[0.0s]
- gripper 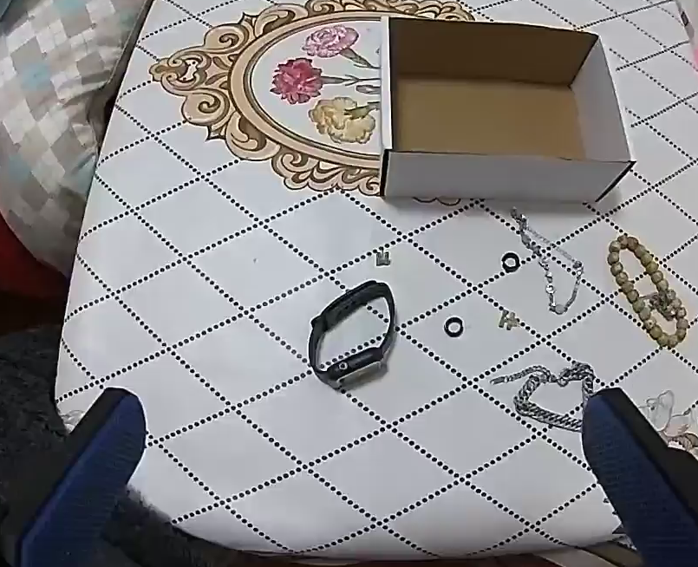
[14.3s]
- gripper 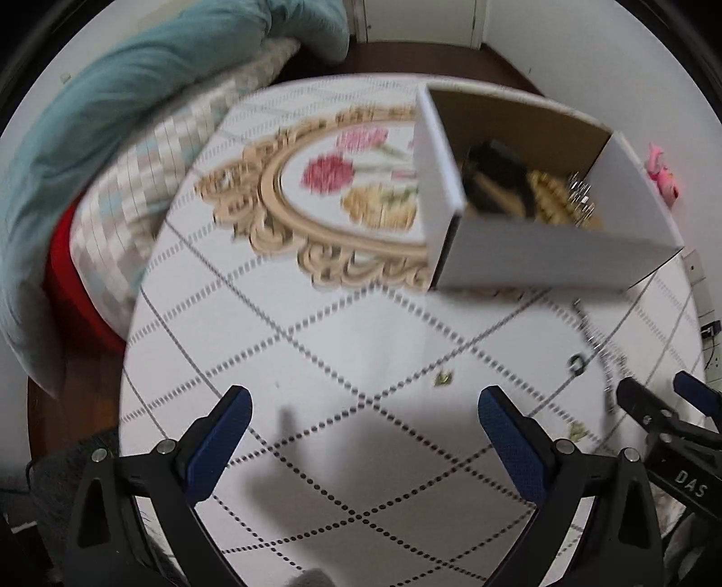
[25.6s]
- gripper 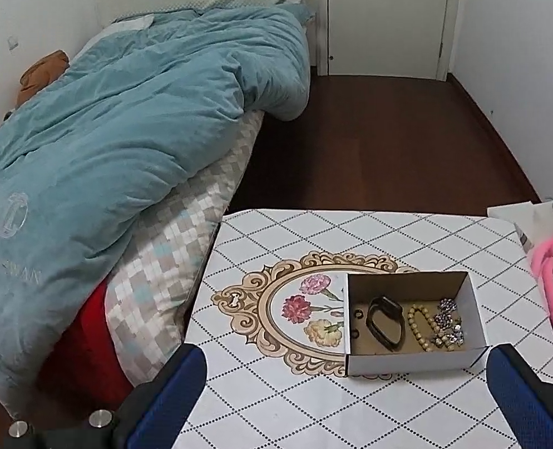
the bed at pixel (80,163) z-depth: 50.7 centimeters.
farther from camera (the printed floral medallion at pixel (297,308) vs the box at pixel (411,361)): The printed floral medallion.
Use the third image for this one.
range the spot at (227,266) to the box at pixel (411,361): 33.1 centimeters.
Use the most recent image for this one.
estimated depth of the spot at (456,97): 192.0 centimeters.
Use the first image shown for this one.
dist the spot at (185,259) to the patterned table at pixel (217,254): 2.5 centimeters.
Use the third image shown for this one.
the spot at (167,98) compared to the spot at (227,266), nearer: The spot at (227,266).
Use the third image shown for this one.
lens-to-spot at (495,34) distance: 128.4 centimeters.
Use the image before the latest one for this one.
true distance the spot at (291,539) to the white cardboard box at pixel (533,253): 20.4 centimeters.
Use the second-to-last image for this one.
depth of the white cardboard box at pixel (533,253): 11.5 centimeters.
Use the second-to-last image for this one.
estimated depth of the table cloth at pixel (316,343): 15.5 centimeters.
